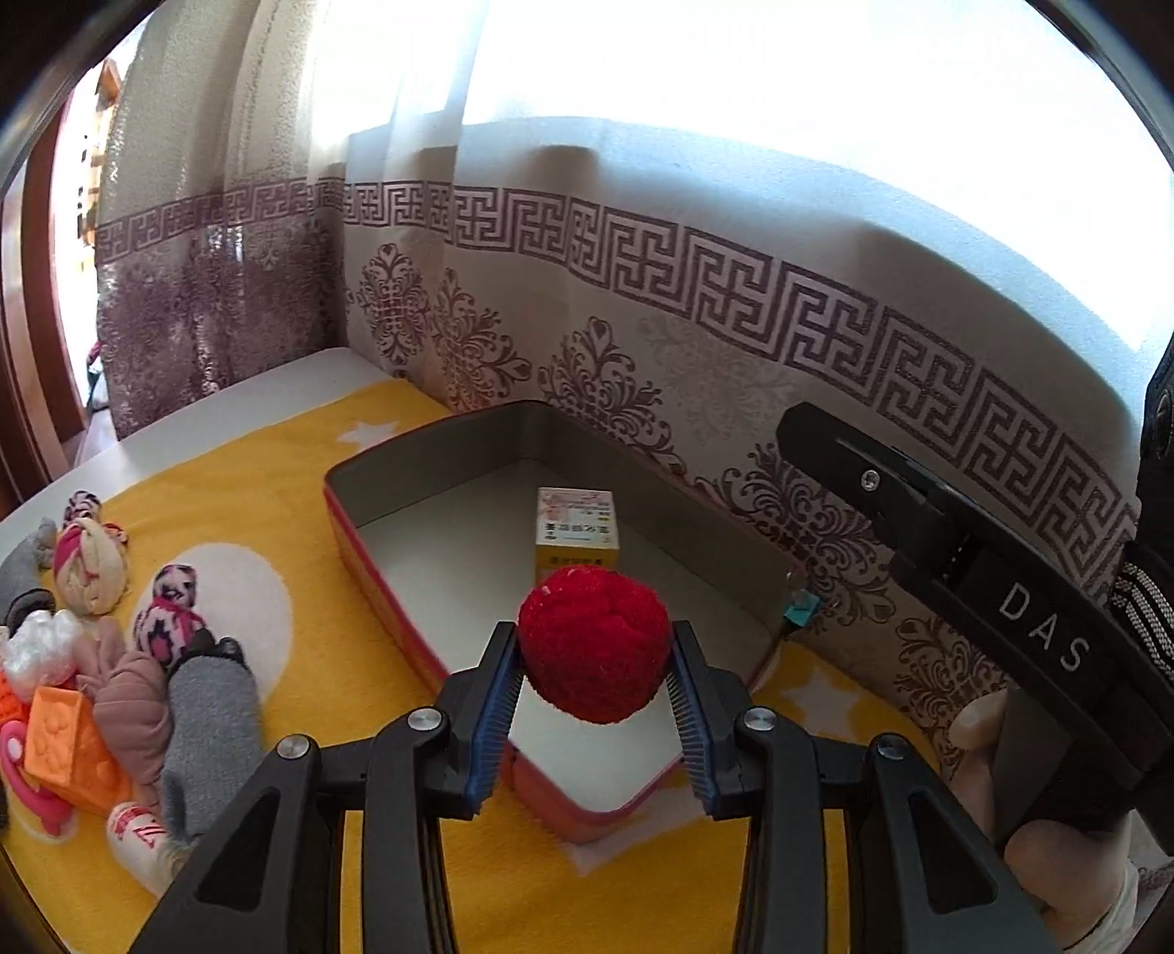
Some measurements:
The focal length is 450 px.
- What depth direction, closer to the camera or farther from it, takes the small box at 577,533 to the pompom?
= closer
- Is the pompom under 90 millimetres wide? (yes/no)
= yes
